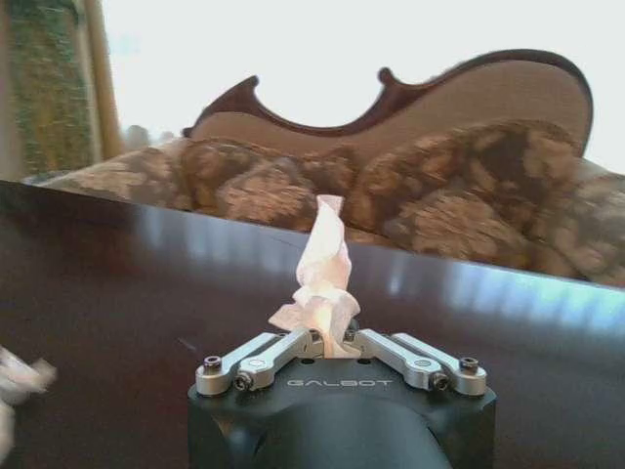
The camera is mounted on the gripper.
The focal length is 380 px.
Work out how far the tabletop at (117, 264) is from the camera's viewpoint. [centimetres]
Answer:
38 centimetres.
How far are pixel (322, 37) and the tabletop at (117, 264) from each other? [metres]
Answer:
1.50 metres.
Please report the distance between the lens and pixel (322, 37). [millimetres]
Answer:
1589 millimetres.
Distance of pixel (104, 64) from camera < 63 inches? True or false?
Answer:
False.
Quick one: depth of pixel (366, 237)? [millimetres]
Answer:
1339 millimetres.
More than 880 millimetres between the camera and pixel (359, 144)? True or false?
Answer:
True.
